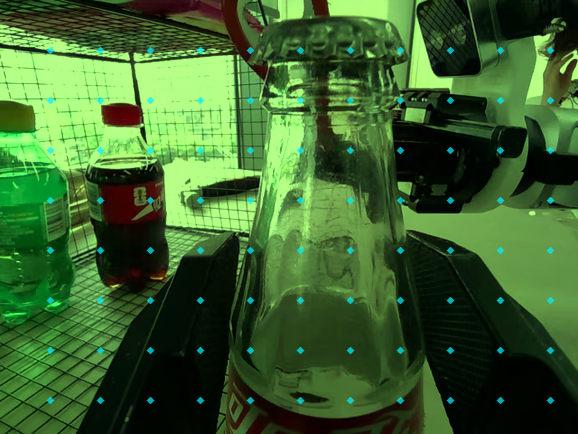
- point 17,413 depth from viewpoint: 196 mm
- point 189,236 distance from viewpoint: 433 mm
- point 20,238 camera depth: 247 mm
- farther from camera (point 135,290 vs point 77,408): point 135,290
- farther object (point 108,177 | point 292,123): point 108,177
